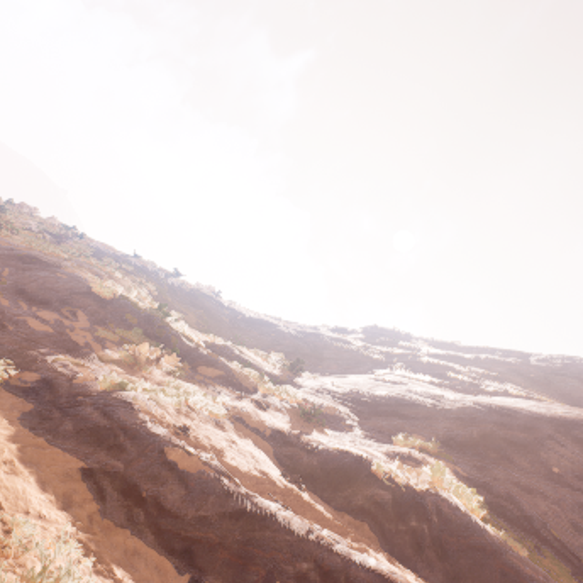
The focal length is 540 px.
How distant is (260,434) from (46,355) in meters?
4.61

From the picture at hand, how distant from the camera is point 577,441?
49.3 feet

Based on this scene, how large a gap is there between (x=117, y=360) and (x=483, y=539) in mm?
8147

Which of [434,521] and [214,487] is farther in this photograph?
[434,521]

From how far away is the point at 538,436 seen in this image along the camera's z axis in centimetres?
1484

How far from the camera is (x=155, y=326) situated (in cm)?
1607

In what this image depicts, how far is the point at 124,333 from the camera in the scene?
47.6ft

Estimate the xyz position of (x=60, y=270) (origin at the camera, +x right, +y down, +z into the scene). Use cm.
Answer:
(-756, -73, 1744)

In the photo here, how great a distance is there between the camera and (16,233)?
923 inches

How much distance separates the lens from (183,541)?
21.8ft

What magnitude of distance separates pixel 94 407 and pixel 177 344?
684cm

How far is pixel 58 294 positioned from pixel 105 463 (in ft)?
30.7

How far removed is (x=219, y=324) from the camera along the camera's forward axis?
2768 centimetres

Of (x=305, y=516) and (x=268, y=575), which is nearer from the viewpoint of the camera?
(x=268, y=575)

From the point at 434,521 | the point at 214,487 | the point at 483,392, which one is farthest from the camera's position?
the point at 483,392

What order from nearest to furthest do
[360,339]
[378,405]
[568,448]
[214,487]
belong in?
[214,487], [568,448], [378,405], [360,339]

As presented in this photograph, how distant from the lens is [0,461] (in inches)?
248

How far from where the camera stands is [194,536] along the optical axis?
675 cm

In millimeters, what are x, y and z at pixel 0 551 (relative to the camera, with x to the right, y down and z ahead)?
(-2356, 2078, 4543)

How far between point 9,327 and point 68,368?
2657 millimetres

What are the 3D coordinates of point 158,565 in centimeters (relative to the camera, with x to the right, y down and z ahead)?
(-144, 291, 611)

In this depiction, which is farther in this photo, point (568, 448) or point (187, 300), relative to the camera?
point (187, 300)

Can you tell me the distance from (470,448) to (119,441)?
9.26 metres
